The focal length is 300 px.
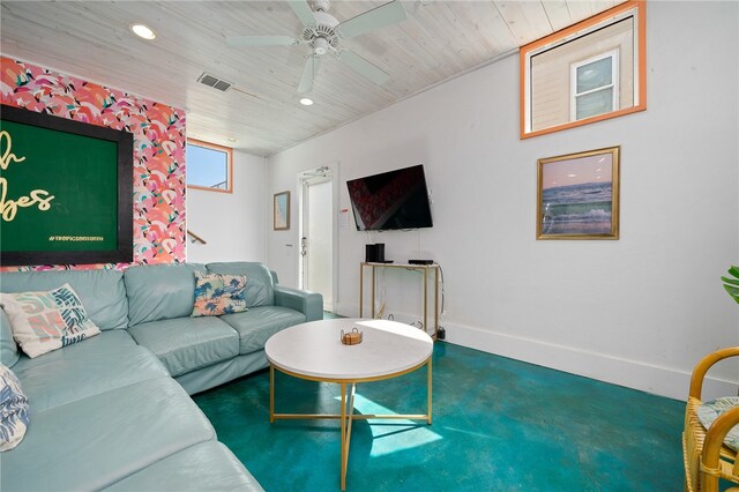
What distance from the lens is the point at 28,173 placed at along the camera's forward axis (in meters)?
2.65

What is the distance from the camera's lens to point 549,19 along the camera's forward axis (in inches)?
88.2

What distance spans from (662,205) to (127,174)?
188 inches

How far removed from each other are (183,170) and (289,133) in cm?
155

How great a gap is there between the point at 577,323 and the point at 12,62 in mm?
5353

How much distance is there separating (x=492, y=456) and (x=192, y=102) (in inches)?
172

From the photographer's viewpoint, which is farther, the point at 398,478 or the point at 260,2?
the point at 260,2

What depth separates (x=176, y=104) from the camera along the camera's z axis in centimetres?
357

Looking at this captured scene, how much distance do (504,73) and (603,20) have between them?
0.72 meters

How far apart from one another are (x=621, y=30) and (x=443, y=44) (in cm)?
129

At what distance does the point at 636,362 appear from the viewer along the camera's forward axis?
82.8 inches

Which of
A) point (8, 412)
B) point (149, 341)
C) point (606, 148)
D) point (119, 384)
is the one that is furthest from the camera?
point (606, 148)

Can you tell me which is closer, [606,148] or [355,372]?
[355,372]

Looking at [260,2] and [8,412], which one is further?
[260,2]

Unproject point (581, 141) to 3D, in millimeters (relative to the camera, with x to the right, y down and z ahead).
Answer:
(1657, -817, 2314)

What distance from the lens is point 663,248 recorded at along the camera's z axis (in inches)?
79.4

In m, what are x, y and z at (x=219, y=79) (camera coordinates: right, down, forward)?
(-1.52, -1.70, 3.02)

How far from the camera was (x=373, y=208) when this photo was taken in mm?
3580

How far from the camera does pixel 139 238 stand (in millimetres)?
3334

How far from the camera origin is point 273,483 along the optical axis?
4.12 feet

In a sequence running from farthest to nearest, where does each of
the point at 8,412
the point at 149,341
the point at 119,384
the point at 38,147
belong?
the point at 38,147 → the point at 149,341 → the point at 119,384 → the point at 8,412

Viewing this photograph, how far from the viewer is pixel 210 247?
16.0 feet

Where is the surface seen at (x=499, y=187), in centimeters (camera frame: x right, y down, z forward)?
(120, -54, 274)
